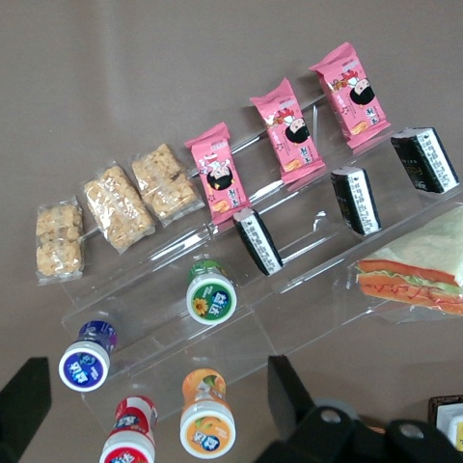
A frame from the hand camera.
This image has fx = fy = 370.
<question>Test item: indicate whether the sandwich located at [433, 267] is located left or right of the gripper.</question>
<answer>The answer is right.</answer>
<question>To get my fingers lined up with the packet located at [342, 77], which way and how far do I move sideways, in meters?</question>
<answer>Looks like 0.205m right.</answer>
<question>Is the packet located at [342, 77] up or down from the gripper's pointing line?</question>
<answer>Move up.</answer>
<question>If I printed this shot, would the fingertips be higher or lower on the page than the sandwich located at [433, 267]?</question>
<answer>The fingertips are lower in the shot.</answer>
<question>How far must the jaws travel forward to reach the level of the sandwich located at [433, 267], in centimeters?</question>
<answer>Estimated 17.8cm.</answer>
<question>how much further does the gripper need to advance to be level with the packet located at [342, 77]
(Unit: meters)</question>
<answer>Close to 0.337m.</answer>
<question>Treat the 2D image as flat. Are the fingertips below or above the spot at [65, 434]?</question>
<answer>The fingertips appear above the spot at [65, 434] in the 2D image.</answer>
